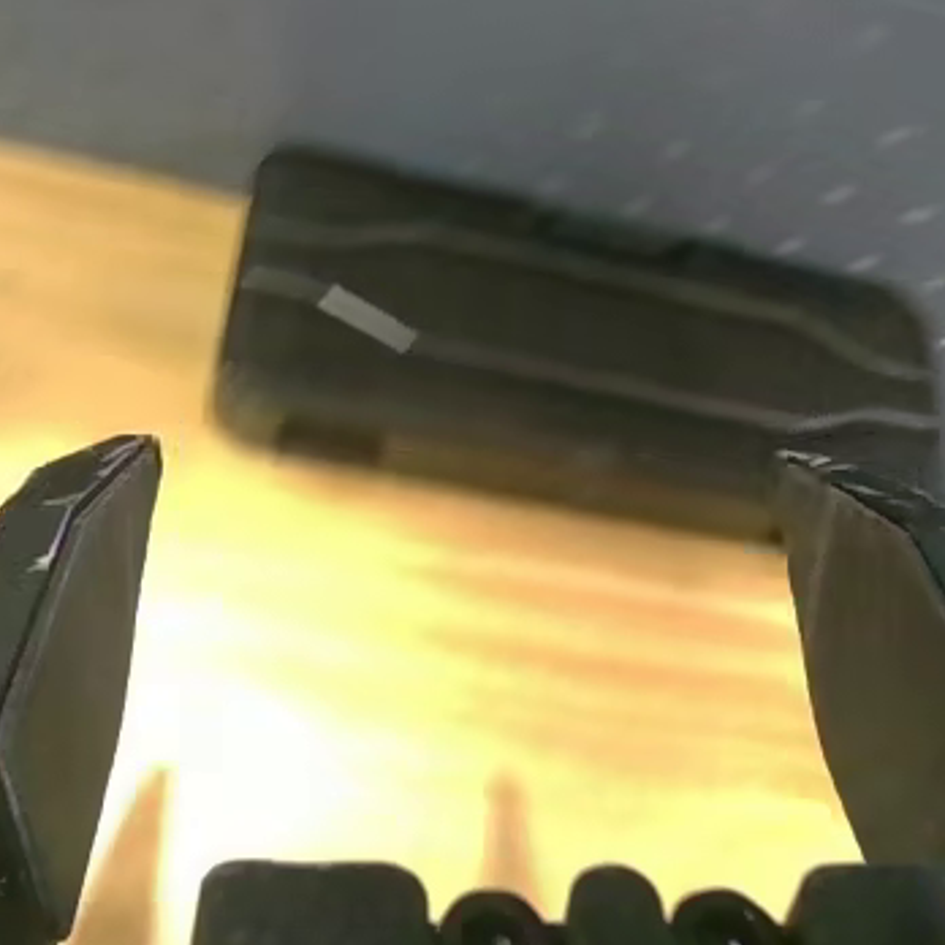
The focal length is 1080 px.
- Could a parallel gripper set to 6 centimetres close around the black box?
- no
- Work out how long the black box is. Roughly is fine. Write numbers in words.
- nineteen centimetres
- Depth estimate for the black box, please. Roughly is fine. Write numbers in words.
- twenty-eight centimetres
